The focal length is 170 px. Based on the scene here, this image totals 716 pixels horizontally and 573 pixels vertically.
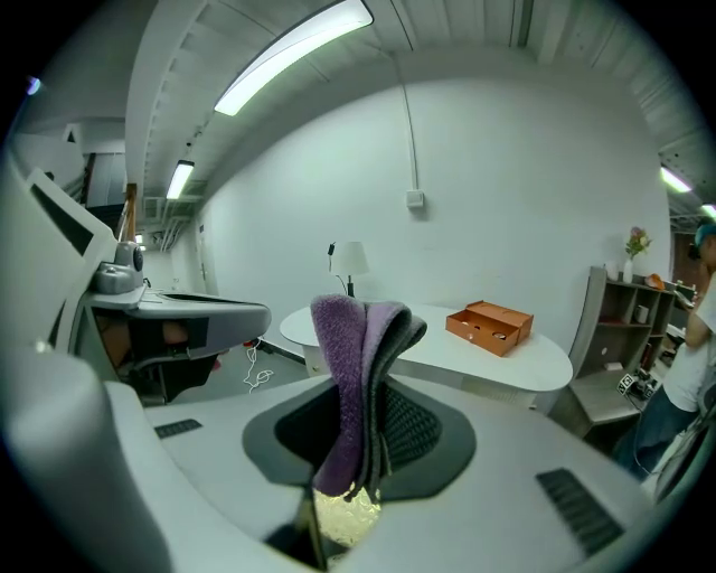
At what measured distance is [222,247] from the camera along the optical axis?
6.894 ft

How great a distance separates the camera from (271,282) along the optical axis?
1578mm

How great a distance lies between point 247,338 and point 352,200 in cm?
106.9

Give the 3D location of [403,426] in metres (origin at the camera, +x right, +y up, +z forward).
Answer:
(0.023, -0.068, 0.070)

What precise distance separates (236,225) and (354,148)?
5.664 ft

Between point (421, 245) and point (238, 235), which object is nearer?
point (421, 245)

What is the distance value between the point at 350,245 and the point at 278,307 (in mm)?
1155

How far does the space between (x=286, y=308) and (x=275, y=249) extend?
0.567 metres

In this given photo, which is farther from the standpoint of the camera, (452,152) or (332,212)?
(332,212)

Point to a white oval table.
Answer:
[526,356]

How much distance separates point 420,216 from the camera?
0.841 m

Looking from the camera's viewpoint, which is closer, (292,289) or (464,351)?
(464,351)

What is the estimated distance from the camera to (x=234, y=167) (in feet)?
5.412

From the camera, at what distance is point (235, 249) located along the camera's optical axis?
73.61 inches

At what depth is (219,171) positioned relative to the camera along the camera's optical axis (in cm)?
189.1

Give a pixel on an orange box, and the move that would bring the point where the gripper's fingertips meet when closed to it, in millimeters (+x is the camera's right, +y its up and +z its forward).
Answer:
(490,325), offset (506, -77, 430)

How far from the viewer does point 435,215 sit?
31.55 inches

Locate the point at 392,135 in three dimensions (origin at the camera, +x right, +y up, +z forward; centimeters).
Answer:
(20.2, 92.9, 79.4)

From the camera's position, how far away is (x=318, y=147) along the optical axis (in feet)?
3.383
